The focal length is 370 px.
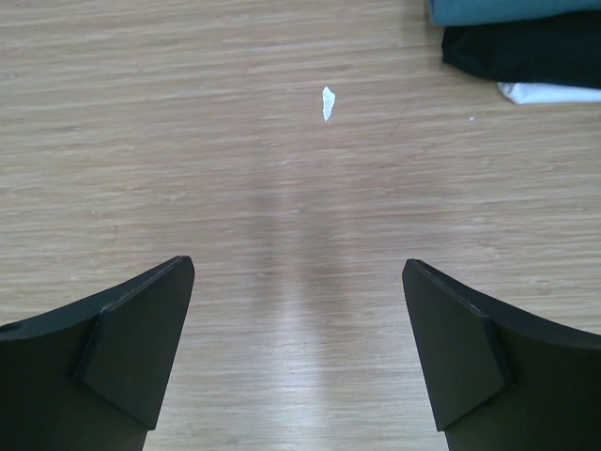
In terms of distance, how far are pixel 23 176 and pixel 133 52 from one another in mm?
145

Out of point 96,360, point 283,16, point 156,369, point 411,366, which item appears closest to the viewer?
point 96,360

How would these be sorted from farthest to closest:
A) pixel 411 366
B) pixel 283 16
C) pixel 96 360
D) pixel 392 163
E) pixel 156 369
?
pixel 283 16 > pixel 392 163 > pixel 411 366 > pixel 156 369 > pixel 96 360

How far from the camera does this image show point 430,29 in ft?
1.006

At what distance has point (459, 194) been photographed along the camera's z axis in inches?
11.31

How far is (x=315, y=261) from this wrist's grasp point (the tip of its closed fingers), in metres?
0.140

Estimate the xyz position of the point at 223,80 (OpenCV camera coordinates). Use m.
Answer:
(-0.068, -0.124, 0.314)

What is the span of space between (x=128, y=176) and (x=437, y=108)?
0.263 meters

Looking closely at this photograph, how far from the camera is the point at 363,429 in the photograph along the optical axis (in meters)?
0.270

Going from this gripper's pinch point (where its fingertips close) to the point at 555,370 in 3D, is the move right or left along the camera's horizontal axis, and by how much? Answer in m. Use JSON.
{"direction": "right", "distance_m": 0.045}

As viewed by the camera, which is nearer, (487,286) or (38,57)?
(487,286)

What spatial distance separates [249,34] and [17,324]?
0.997 feet

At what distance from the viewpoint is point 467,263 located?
280mm

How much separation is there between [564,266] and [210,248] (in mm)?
273

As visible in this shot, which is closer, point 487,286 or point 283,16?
point 487,286

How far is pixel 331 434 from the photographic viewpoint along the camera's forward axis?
27.1 cm

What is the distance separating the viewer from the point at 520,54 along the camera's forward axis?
261 mm

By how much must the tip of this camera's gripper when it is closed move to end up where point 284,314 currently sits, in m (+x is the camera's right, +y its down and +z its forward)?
(-0.011, 0.051, 0.136)

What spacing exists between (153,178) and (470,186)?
25.8 cm

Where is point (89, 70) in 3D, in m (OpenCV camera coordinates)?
(-0.190, -0.138, 0.325)

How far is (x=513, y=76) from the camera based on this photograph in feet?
0.895

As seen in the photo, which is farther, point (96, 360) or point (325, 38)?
point (325, 38)

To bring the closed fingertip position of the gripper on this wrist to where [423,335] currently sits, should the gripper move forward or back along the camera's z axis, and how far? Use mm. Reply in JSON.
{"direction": "back", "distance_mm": 23}

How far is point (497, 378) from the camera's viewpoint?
0.079m

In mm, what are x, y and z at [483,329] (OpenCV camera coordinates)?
(42, 24, 85)

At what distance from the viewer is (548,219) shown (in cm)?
28.0

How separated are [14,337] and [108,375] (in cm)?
2.8
